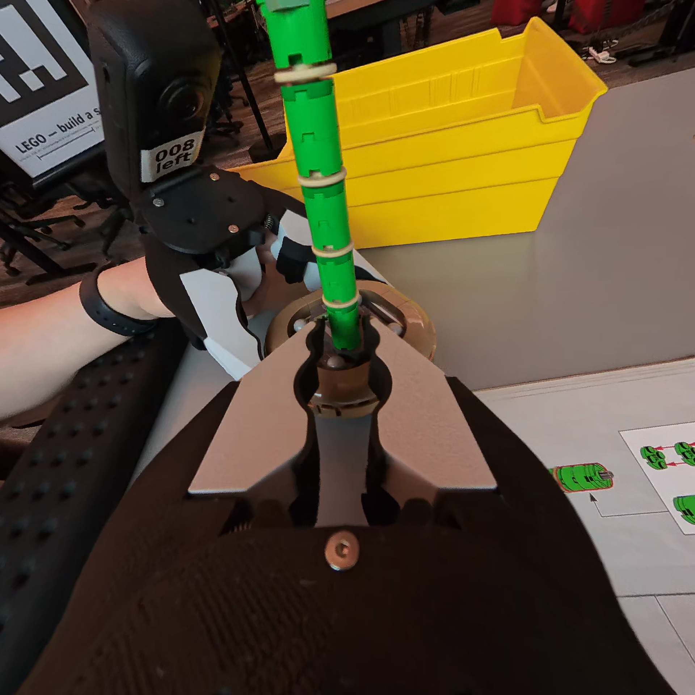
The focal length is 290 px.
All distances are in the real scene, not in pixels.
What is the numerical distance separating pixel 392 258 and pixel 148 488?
0.880 feet

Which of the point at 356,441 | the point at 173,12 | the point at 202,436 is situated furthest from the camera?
the point at 356,441

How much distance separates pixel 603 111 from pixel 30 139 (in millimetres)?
839

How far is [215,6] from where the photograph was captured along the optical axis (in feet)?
5.750

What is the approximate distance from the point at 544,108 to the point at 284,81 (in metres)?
0.280

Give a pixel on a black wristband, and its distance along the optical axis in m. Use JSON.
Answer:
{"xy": [99, 307], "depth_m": 0.232}

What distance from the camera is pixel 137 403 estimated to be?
231 mm

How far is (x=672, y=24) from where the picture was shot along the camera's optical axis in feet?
6.095

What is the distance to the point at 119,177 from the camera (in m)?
0.171

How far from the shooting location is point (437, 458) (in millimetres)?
70

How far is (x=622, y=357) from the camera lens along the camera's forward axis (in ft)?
0.599

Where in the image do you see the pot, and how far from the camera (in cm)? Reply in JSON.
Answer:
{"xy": [417, 331], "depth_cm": 16.4}

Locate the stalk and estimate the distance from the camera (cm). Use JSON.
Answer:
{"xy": [319, 188], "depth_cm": 9.8}

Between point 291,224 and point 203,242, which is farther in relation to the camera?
point 291,224

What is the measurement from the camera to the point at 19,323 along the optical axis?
246mm

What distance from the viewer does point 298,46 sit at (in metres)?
0.075

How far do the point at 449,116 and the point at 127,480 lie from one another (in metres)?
0.487

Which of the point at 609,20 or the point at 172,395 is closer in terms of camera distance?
the point at 172,395

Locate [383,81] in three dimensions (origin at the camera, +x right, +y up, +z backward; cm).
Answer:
(4.1, 30.8, -33.8)

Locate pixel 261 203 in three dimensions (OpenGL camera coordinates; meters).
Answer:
(-0.057, 0.095, -0.192)

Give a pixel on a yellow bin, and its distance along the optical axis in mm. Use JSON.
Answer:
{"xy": [451, 169], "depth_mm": 223}
